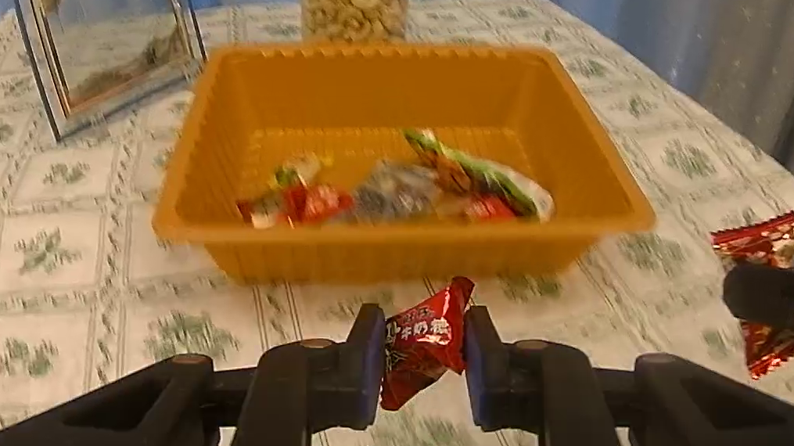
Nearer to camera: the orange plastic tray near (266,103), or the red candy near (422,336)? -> The red candy.
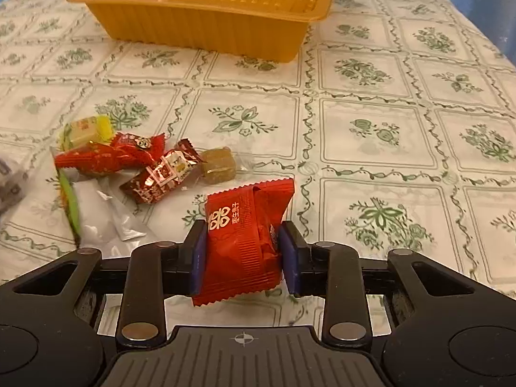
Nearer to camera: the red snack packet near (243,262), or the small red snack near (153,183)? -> The red snack packet.
